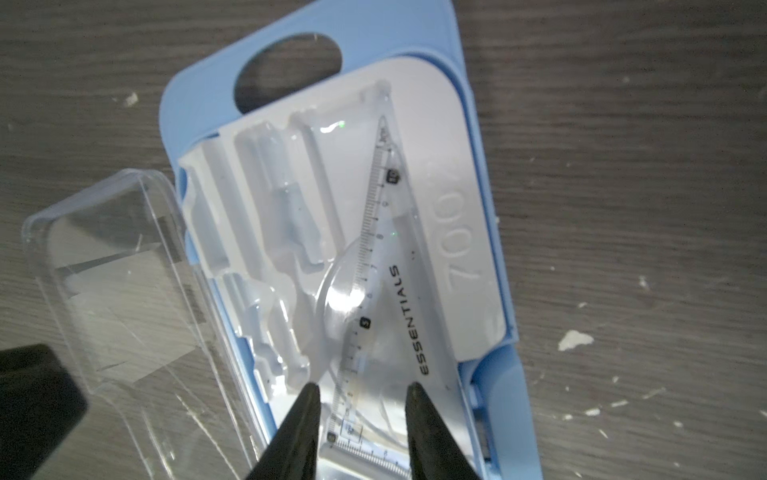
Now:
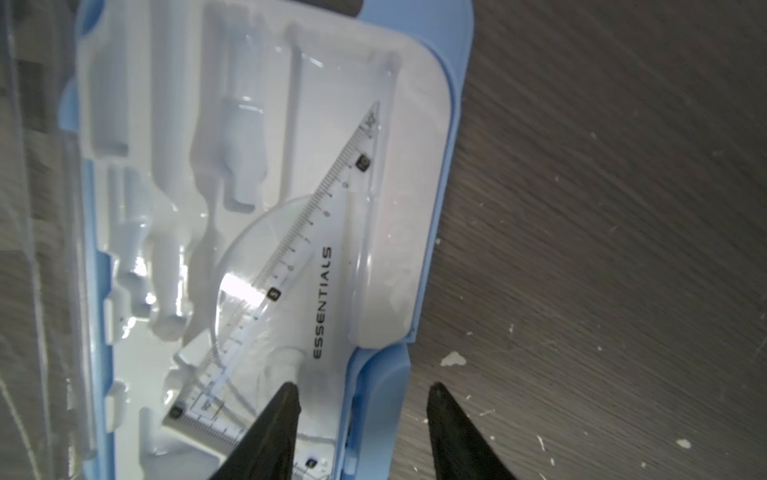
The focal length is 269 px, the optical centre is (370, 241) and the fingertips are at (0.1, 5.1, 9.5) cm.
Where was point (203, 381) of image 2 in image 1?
[340, 411]
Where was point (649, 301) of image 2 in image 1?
out of view
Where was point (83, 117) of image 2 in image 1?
[198, 251]
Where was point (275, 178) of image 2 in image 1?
[327, 236]
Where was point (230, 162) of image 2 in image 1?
[297, 236]
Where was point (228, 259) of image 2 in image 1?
[320, 311]
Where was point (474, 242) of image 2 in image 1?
[542, 203]
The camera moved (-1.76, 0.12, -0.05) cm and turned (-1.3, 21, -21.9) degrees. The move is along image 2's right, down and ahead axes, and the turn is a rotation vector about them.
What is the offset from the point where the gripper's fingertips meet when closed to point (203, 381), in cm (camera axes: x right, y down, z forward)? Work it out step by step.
Match in image 1: (340, 411)
Lens distortion: small, but non-square pixels can throw off triangulation
Depth ~ 9.1 cm
Right of the camera ~ -5.6 cm
Down from the camera ~ 4.4 cm
Offset = (right, down, depth) - fingertips = (-5.6, 4.4, 9.1) - (0.1, 5.1, 9.5) = (-5.7, -0.7, -0.4) cm
Would the fingertips close on that exact spot? no
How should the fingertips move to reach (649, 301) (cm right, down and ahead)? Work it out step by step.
Match in image 1: out of view, so can't triangulate
Depth ~ 11.6 cm
Right of the camera ~ 12.1 cm
Down from the camera ~ 2.4 cm
Offset = (right, down, depth) - fingertips = (12.1, 2.4, 11.6) - (0.1, 5.1, 9.5) = (12.0, -2.7, 2.1) cm
Would the fingertips close on that exact spot? no
